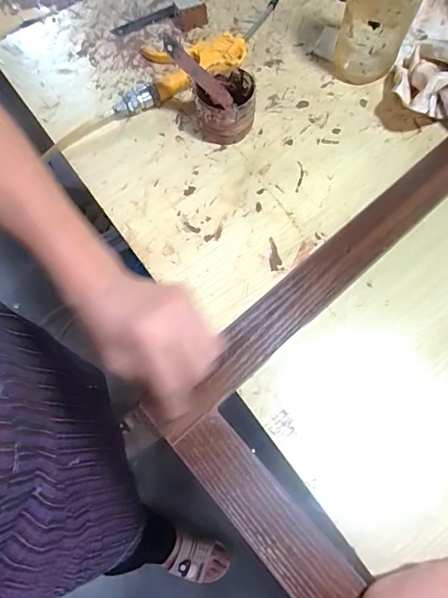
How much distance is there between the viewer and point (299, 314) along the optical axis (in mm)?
381

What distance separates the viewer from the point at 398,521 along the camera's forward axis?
13.29 inches

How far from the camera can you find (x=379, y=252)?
40.2 cm

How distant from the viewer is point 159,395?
0.31m

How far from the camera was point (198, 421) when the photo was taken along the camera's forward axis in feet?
1.15

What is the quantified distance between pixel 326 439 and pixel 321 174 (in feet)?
0.88

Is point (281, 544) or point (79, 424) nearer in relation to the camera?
point (281, 544)

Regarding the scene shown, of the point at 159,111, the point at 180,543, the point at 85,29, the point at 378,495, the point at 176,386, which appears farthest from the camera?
the point at 180,543

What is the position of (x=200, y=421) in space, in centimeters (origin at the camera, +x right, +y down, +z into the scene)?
(-1.9, 10.1, 35.1)

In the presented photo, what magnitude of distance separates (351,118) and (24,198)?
1.178ft

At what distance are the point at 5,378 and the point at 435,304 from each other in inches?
15.44

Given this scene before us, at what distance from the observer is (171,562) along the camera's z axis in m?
1.06

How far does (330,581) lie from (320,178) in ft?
1.19

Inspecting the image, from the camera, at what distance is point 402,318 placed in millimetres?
394

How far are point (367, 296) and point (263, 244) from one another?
0.11 meters

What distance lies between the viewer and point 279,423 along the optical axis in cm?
36.3

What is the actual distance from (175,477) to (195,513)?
10.4 centimetres

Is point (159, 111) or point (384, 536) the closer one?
point (384, 536)

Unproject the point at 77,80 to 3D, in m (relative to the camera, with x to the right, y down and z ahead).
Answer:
(-0.180, -0.268, 0.514)

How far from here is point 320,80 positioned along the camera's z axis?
496 mm

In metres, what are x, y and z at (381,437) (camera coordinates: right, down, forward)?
(0.134, 0.117, 0.361)

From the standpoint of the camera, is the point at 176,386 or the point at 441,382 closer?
the point at 176,386

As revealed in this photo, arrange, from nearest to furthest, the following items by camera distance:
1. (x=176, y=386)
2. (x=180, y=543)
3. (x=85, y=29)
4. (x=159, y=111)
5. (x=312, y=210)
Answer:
1. (x=176, y=386)
2. (x=312, y=210)
3. (x=159, y=111)
4. (x=85, y=29)
5. (x=180, y=543)
